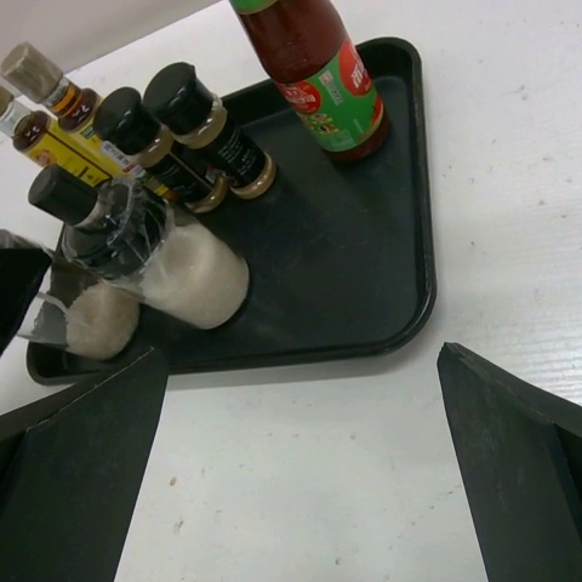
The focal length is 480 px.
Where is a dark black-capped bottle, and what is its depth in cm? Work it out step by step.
Location: (195, 114)
Edge pixels: (157, 73), (263, 192)
Apparent span = sqrt((263 - 157)^2 + (192 - 73)^2) = 159 px
Real span ≈ 10.8 cm
Depth = focal length * real span / apparent span = 480 * 10.8 / 159 = 32.6 cm
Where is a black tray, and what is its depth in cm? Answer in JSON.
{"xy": [335, 243], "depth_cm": 32.3}
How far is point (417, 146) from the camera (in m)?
0.29
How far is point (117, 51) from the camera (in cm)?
58.8
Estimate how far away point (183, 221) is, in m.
0.29
